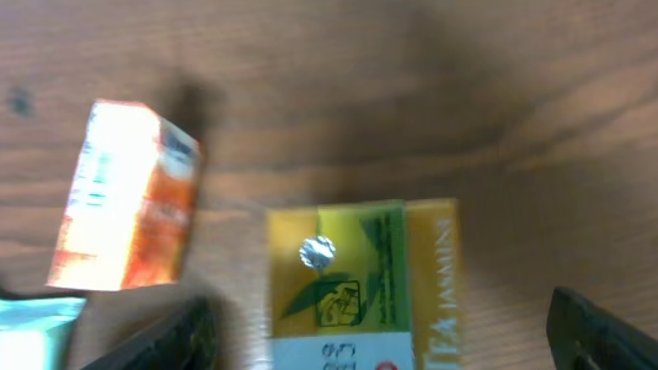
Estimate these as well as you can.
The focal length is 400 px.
1. Give me the range from the camera to the green packet at (26, 323). Use mm. Answer in JSON.
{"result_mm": 178}
2. Quick one: lateral offset from the jaws to the green packet at (26, 323), in mm? Answer in JSON. Count right as positive.
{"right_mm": -157}
